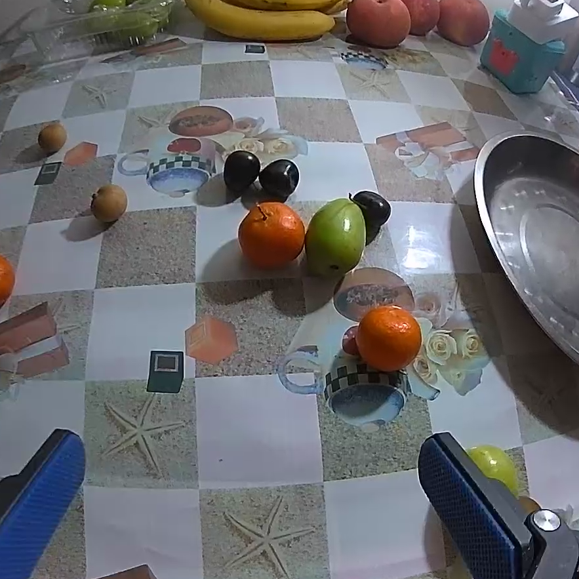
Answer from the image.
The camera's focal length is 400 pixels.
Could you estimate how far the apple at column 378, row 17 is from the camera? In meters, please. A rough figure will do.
Around 0.33 m
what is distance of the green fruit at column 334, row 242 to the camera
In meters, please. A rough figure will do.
Around 0.23 m
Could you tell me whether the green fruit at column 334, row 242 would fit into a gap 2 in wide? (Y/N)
Y
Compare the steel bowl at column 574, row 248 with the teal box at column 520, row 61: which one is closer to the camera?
The steel bowl
